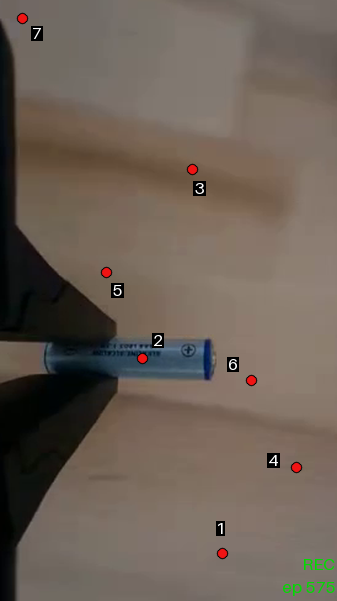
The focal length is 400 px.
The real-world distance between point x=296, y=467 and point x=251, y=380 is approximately 3.8 cm.
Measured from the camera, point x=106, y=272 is 13.6 cm away.
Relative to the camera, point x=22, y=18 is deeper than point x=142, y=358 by 3.3 cm.
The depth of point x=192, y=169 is 13.8 cm.
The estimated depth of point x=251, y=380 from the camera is 14.2 cm.
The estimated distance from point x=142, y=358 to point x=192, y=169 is 7.3 cm.
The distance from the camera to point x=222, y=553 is 14.3 cm.
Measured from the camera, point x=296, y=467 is 14.5 cm away.
